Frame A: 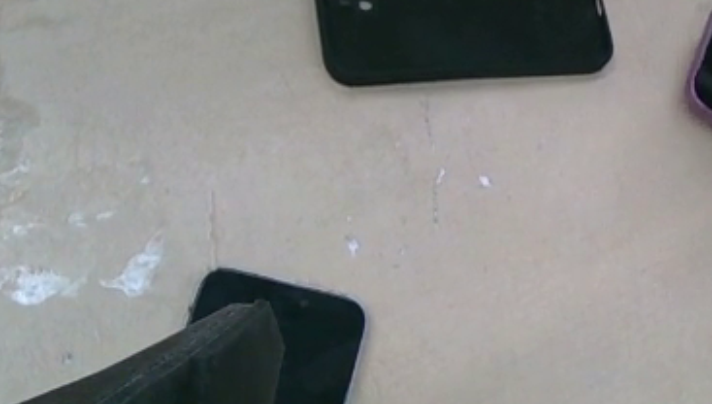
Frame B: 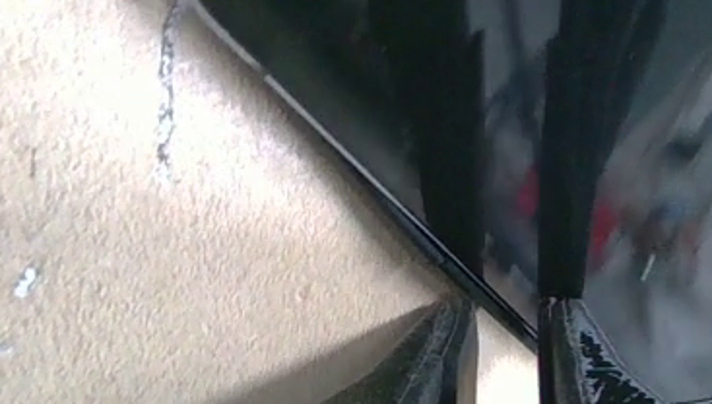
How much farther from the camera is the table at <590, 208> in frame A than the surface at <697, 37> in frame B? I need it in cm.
30.7 cm

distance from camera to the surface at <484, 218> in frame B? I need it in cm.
12.3 cm

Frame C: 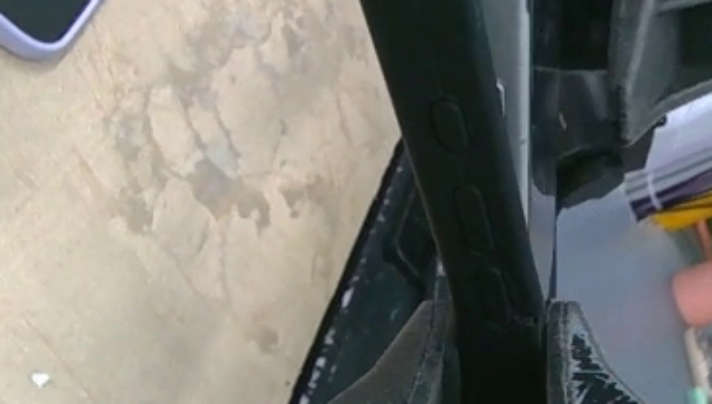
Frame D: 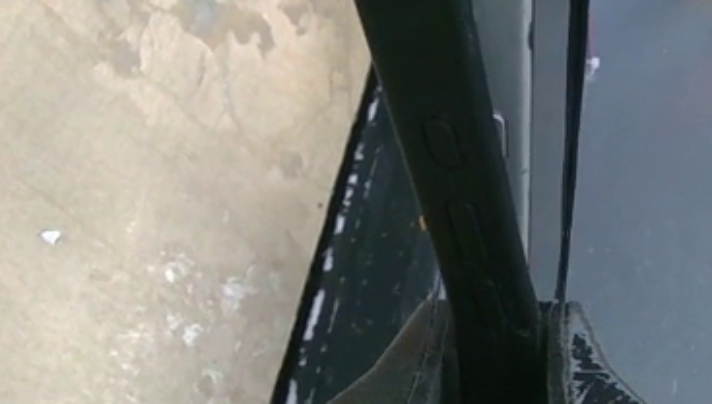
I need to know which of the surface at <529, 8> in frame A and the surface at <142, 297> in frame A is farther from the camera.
the surface at <529, 8> in frame A

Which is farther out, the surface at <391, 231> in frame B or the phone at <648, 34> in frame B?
the surface at <391, 231> in frame B

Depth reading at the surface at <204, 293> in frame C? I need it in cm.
38.3 cm

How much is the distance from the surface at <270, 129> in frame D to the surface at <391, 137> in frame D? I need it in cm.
6.8 cm

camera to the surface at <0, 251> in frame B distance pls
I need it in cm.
10.6 cm

